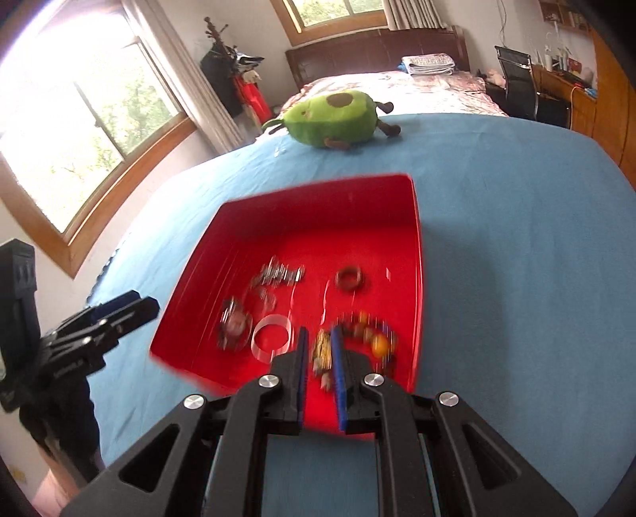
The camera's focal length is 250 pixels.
Looking at the spot at pixel (390, 404) and the spot at pixel (254, 327), the camera sits closer to the spot at pixel (390, 404).
The spot at pixel (466, 368) lies at a distance from the spot at pixel (288, 80) of about 281 cm.
Measured from the camera, the spot at pixel (433, 265) is 23 cm away.
Of the spot at pixel (496, 364) and the spot at pixel (303, 156), nearest the camera position is the spot at pixel (496, 364).
In camera coordinates, the spot at pixel (466, 368) has a depth of 16 cm.
